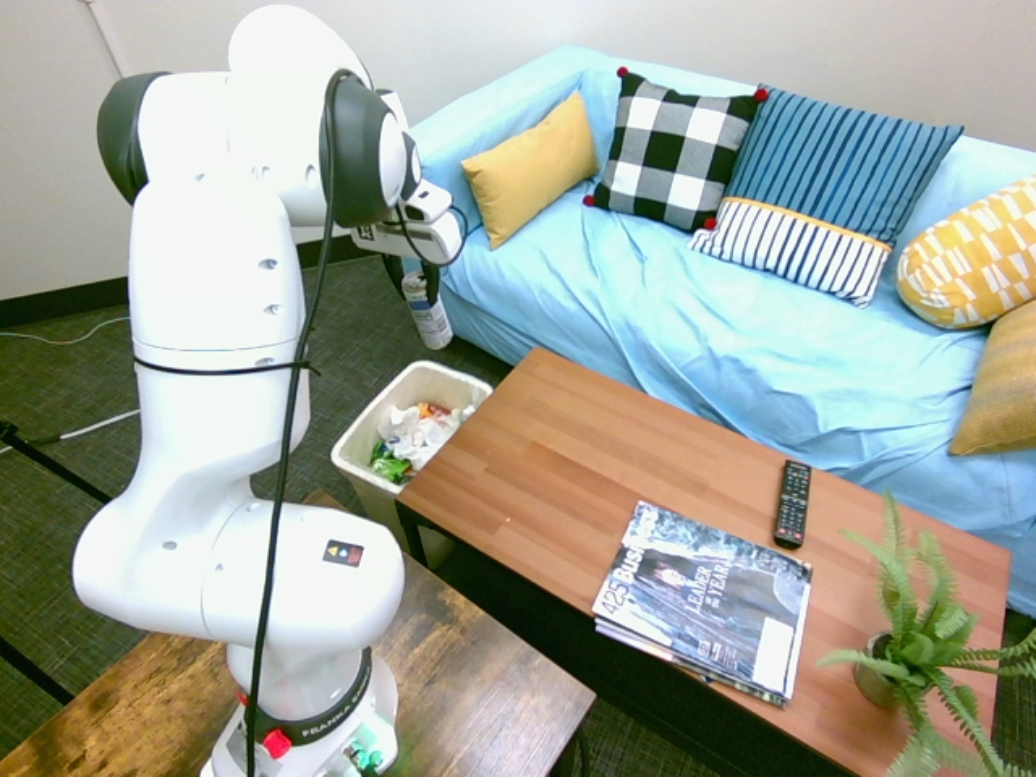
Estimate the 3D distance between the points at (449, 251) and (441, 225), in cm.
4.2
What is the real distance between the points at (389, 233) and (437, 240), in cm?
9.8
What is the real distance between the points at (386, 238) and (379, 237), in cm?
1.3
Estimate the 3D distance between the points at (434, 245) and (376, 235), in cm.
11.5
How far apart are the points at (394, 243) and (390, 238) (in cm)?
0.9
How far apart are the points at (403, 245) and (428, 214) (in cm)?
10.1
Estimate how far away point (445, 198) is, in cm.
96.0
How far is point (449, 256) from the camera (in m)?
0.985
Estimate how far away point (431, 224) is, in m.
0.950
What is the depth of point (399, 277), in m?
1.087
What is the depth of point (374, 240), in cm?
104.1
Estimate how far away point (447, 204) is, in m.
0.964
